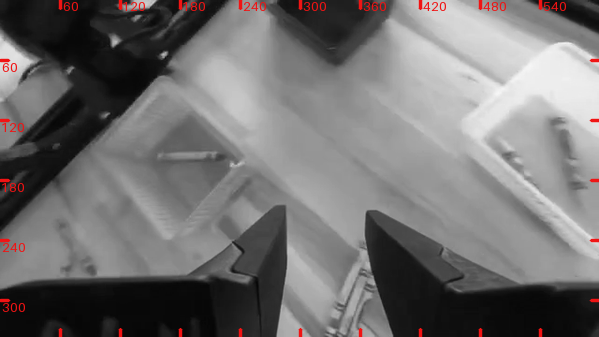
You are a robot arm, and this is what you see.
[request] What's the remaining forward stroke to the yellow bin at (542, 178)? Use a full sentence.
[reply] Ignoring sideways offset, the yellow bin at (542, 178) is ahead of the fingertips along the approach axis by 15.5 cm.
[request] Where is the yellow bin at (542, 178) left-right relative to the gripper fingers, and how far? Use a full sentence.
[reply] To line the gripper up with the yellow bin at (542, 178), it needs to move 20.4 cm right.
